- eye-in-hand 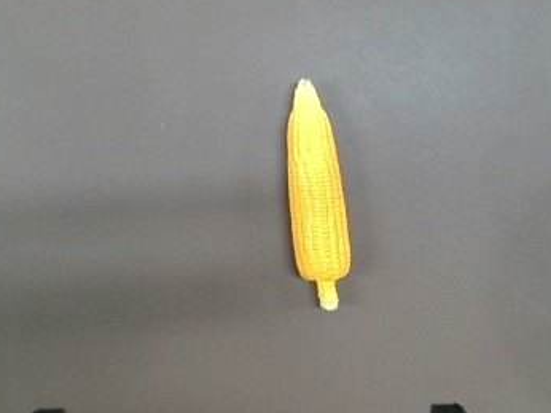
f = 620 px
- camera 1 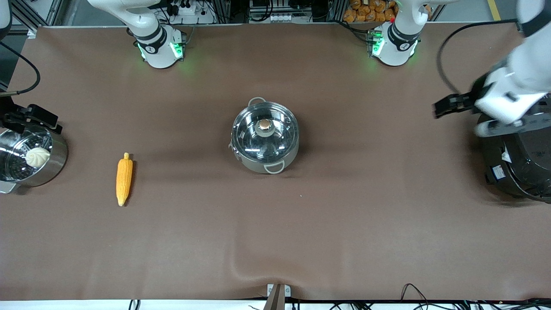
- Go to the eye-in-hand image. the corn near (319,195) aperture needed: 5 cm
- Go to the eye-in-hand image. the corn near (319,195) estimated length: 21 cm
